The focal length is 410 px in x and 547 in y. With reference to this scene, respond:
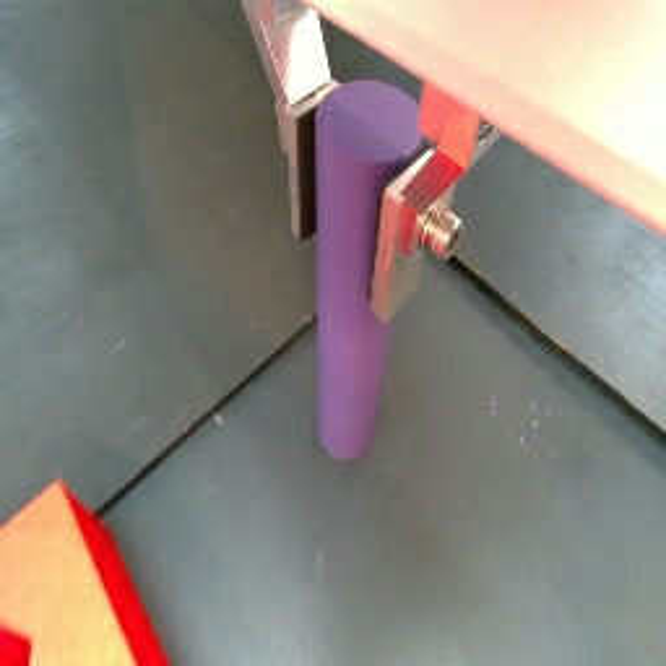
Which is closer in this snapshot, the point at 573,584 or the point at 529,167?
the point at 573,584

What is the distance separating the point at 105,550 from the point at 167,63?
18.9 cm

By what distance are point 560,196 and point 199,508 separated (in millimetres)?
260

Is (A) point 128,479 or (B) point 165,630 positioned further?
(A) point 128,479

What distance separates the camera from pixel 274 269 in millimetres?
254

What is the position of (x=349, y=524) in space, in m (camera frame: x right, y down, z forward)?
(0.013, 0.075, 0.215)

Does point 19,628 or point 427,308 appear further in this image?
point 427,308

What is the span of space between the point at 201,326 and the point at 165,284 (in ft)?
0.086

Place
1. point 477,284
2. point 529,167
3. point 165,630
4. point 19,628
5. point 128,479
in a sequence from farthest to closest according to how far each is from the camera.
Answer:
point 477,284, point 529,167, point 128,479, point 165,630, point 19,628

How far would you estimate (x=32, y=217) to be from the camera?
0.193 meters

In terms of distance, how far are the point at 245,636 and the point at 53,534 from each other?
90mm

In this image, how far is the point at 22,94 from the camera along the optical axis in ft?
0.622

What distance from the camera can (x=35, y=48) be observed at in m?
0.191

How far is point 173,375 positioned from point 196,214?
69mm

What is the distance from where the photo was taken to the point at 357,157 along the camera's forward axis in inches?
4.68

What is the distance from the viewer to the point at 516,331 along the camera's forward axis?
272mm

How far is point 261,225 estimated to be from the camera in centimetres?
24.9

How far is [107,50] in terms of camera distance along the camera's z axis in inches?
8.09

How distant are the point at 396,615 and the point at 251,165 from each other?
0.201 metres

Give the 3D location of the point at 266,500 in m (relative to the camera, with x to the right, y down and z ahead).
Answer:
(-0.032, 0.067, 0.221)

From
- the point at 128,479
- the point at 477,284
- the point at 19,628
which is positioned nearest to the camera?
the point at 19,628

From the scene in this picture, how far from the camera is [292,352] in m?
0.266

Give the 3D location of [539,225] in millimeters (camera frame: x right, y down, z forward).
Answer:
(139, -54, 262)
